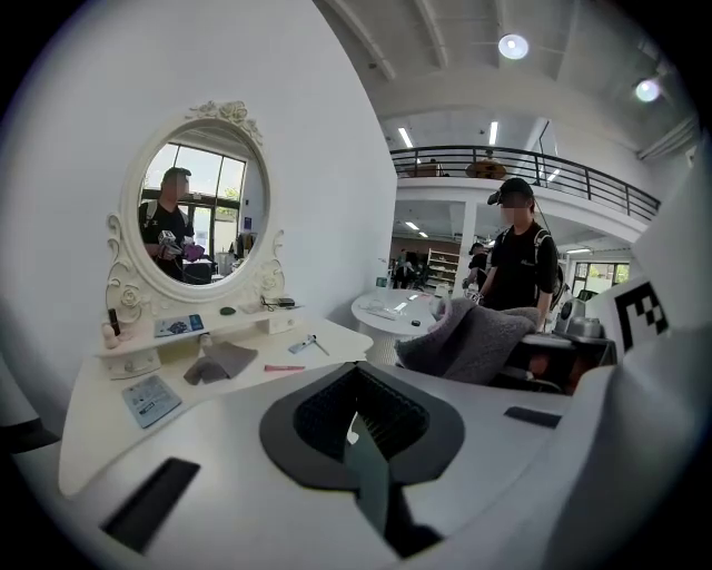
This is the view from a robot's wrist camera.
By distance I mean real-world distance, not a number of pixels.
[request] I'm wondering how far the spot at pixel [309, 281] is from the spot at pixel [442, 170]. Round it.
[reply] approx. 406 centimeters
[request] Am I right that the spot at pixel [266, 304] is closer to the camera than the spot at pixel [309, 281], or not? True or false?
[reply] true
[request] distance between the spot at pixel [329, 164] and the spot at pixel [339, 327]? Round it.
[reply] approx. 88 centimeters
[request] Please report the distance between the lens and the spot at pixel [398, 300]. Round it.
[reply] approx. 131 centimeters
